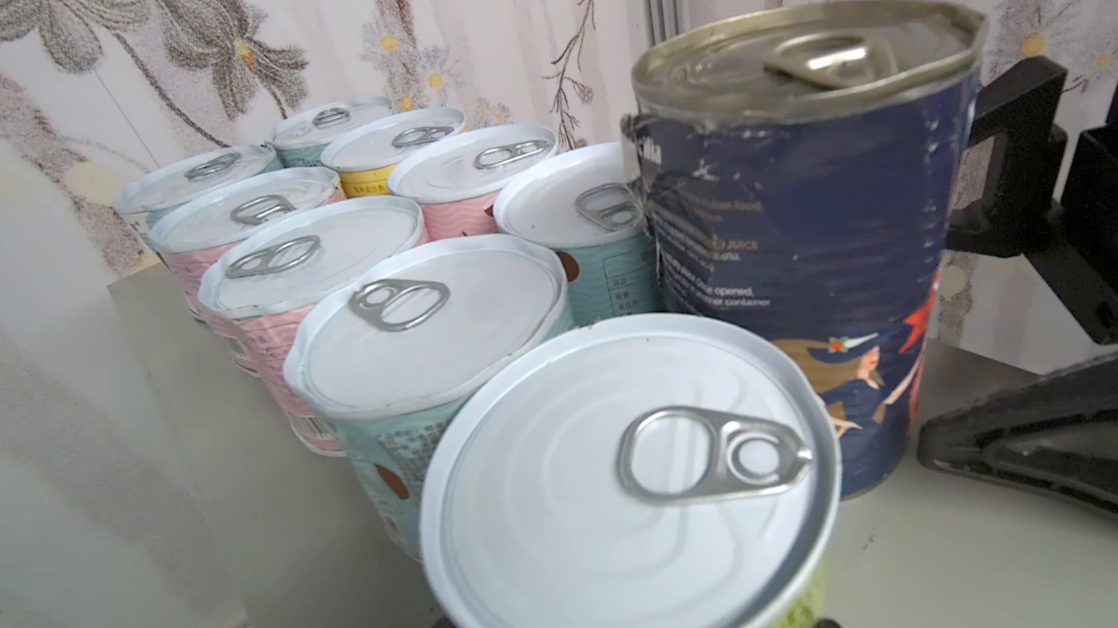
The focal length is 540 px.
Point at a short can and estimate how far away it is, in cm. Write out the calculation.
Position in the image: (409, 339)
Edge pixels: (349, 458), (494, 235)
Size in the image = sqrt((494 - 349)^2 + (458 - 235)^2) = 266 px
Actual size: about 7.4 cm
Distance = focal length * actual size / size in the image = 540 * 7.4 / 266 = 15.0 cm
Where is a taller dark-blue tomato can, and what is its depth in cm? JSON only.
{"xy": [798, 129], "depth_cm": 8.9}
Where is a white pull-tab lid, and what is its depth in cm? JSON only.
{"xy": [223, 215], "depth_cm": 22.6}
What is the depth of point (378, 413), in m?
0.12
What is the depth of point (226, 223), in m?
0.22
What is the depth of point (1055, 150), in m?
0.18
